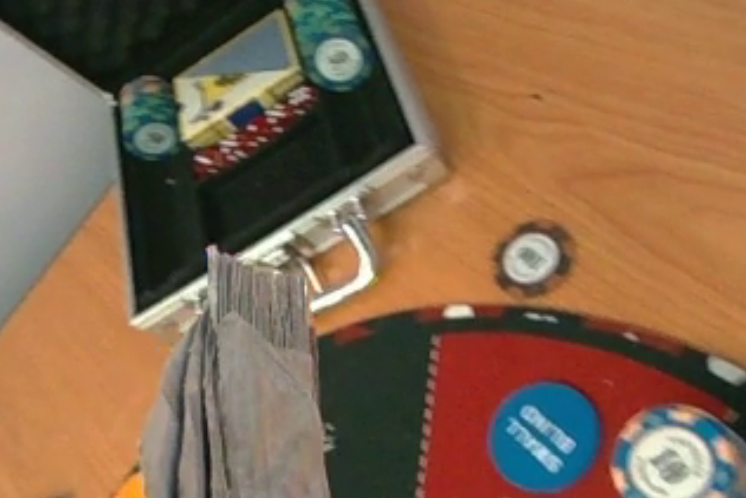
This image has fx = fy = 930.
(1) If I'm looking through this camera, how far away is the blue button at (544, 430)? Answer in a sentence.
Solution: It's roughly 40.1 cm from the lens.
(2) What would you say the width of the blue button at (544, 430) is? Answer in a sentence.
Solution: I'd say 4.7 cm.
